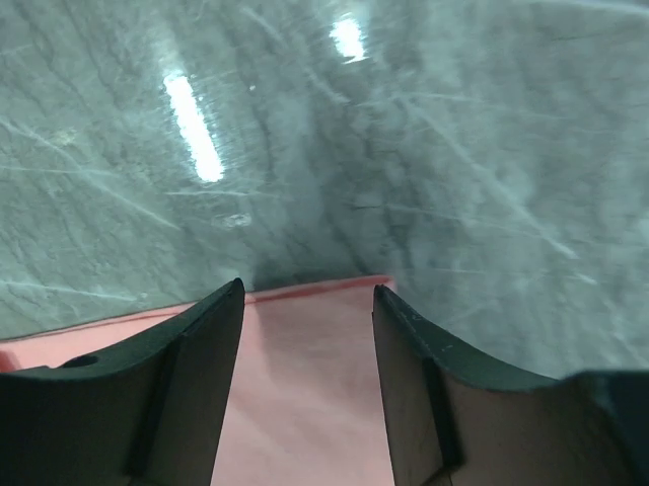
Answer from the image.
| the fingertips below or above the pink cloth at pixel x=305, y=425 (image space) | above |
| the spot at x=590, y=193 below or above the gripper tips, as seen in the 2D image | above |
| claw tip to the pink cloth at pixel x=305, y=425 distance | 3.1 inches |
